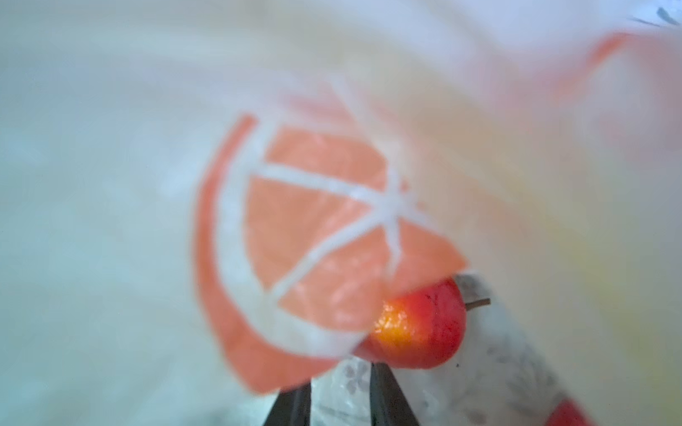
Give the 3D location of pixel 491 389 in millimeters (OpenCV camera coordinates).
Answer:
(73, 80, 135)

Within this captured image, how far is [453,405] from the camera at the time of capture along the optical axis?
0.438ft

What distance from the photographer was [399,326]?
110 mm

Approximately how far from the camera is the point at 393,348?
11.2 centimetres

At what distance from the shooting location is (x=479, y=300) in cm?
15.3

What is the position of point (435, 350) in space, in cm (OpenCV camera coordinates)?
(3.8, 5.2, 11.3)

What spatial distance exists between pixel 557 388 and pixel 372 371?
109mm

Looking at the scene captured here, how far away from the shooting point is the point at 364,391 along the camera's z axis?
0.455ft

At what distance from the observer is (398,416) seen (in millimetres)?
68

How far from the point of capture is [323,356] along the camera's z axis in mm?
141

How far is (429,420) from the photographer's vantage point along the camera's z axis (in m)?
0.131

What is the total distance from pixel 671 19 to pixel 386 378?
1.238 ft

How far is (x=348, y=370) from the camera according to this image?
0.143 metres

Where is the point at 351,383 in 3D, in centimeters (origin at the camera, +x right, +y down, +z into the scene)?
(0.5, 8.0, 14.1)
